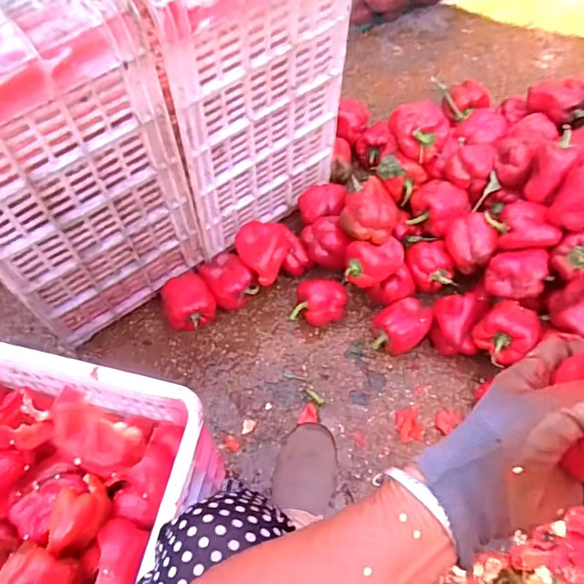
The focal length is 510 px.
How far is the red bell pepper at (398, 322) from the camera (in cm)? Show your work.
Edges: (372, 322), (432, 321)
Real size ~ 10.2 cm
Size in pixels = sqrt((432 - 372)**2 + (322 - 321)**2) = 60 px
Depth = focal length * real size / size in pixels = 510 * 10.2 / 60 = 86.7 cm
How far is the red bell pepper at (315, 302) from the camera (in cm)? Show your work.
Edges: (290, 313), (345, 313)
Real size ~ 9.5 cm
Size in pixels = 345 - 290 = 55 px
Depth = focal length * real size / size in pixels = 510 * 9.5 / 55 = 88.1 cm
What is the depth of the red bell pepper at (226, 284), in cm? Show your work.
Edges: (214, 257), (242, 306)
Real size ~ 10.3 cm
Size in pixels = sqrt((242 - 214)**2 + (306 - 257)**2) = 56 px
Depth = focal length * real size / size in pixels = 510 * 10.3 / 56 = 93.8 cm
